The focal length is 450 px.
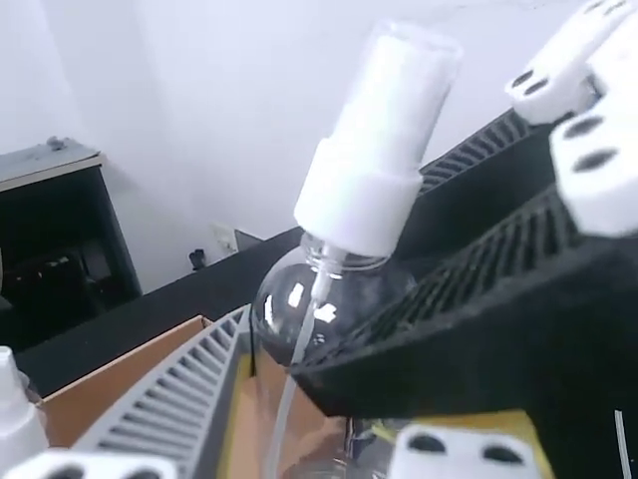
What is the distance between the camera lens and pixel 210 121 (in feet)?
3.964

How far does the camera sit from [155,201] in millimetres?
1520

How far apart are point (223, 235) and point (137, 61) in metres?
0.558

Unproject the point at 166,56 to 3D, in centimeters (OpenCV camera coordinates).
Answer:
(-37.6, -47.6, 122.2)

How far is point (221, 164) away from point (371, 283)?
119.2 cm

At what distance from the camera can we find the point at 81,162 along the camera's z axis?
137.9 cm

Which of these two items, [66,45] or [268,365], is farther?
[66,45]

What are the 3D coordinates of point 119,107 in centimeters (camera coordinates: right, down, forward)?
(-58.2, -39.1, 140.9)

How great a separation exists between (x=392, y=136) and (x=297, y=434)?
79 millimetres

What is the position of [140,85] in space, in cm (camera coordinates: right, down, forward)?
(-49.0, -43.5, 133.3)

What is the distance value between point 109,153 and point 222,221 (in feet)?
1.541

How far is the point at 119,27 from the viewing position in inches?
50.10

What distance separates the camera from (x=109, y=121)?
1448mm

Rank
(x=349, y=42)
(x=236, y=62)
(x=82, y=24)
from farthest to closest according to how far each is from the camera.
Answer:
(x=82, y=24) → (x=236, y=62) → (x=349, y=42)

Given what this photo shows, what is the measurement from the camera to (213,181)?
1.326 meters

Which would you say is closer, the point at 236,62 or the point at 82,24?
the point at 236,62

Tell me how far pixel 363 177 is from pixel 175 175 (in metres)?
1.449

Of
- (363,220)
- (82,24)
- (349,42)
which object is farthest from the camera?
(82,24)

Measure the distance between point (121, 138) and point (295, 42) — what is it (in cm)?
80.9

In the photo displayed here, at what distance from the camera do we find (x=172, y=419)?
0.290 feet

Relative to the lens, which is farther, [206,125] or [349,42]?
[206,125]

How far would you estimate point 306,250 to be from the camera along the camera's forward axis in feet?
0.374

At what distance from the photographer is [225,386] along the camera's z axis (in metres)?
0.099
